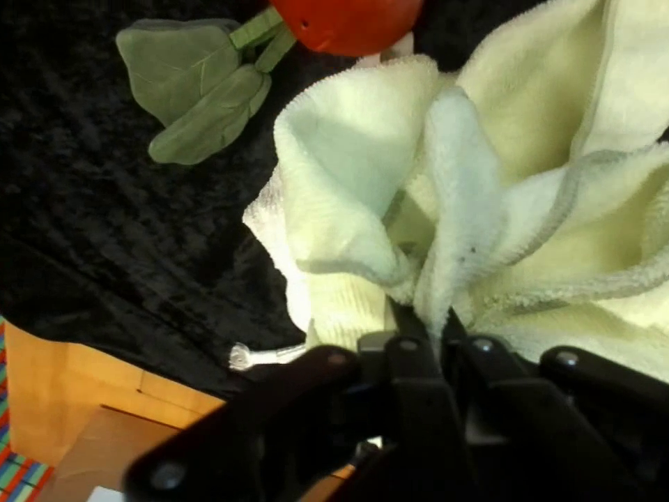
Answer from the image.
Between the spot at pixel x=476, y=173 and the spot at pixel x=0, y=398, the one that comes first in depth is the spot at pixel x=476, y=173.
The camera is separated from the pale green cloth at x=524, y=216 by 16 centimetres.
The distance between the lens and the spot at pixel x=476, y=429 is 12 centimetres.
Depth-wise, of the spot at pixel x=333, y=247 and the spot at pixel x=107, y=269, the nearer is the spot at pixel x=333, y=247.
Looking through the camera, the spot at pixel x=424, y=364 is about 12 centimetres away.
